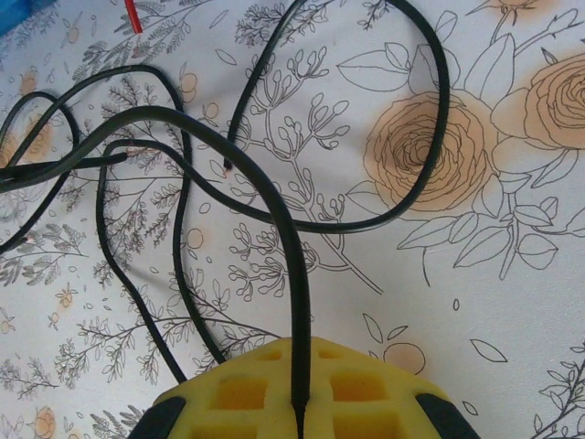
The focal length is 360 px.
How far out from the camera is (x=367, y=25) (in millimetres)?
123

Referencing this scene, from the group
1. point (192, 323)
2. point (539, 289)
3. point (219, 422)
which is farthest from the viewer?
point (192, 323)

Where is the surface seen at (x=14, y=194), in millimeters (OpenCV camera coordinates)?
(-175, -15, 219)

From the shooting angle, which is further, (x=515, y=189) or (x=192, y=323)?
(x=192, y=323)

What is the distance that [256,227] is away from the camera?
138 millimetres

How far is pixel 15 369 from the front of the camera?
0.208 metres

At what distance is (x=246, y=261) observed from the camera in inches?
5.49

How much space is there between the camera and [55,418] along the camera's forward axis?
7.44 inches

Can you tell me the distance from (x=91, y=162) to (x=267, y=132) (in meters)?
0.097

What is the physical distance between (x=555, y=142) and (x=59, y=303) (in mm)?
232

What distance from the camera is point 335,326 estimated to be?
0.122m

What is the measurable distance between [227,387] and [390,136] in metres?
0.089

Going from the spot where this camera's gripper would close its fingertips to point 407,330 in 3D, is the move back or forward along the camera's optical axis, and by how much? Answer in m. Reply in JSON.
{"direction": "forward", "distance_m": 0.018}

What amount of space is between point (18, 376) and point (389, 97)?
0.822 ft

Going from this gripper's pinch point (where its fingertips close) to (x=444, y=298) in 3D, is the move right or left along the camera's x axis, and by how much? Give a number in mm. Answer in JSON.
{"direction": "right", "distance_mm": 44}

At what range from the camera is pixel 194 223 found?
0.500 feet

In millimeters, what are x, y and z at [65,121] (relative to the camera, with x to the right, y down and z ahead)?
(-130, -55, 199)

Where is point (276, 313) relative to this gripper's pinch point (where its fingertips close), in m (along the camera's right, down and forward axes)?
(-0.008, -0.001, 0.039)

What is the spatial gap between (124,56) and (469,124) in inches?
6.53

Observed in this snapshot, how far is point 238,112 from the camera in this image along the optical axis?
0.470 feet

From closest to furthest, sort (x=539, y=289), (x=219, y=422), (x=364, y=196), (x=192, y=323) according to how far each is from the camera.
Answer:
1. (x=219, y=422)
2. (x=539, y=289)
3. (x=364, y=196)
4. (x=192, y=323)

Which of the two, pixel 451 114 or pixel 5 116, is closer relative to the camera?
pixel 451 114

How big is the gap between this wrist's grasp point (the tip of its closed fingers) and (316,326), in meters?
0.032

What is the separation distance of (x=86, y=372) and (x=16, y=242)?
9.6cm

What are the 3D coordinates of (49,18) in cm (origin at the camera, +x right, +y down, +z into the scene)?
(-14.7, -12.0, 21.2)

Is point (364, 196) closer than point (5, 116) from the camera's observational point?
Yes

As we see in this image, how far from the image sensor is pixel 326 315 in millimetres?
124
